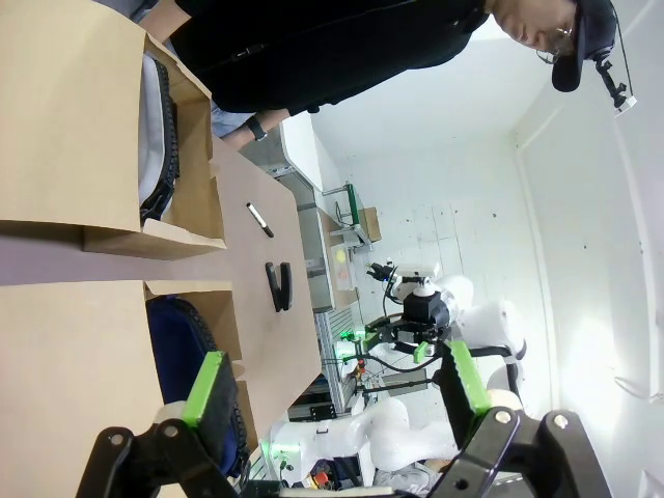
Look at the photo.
distant one of the spot at pixel <383, 215>, the spot at pixel <128, 200>: spot at pixel <383, 215>
the spot at pixel <311, 220> distance from viewpoint (feet): 6.6
the spot at pixel <632, 385>/the spot at pixel <562, 166> farther from lens: spot at pixel <562, 166>
distance from camera to the spot at pixel <465, 163> (feet): 10.6
Distance (the spot at pixel <311, 220>, the spot at pixel <632, 385>) (feet): 7.4
the spot at pixel <585, 327> distance to camera (feet): 7.7
the spot at pixel <585, 327> → the spot at pixel <562, 166> length (feet): 4.0
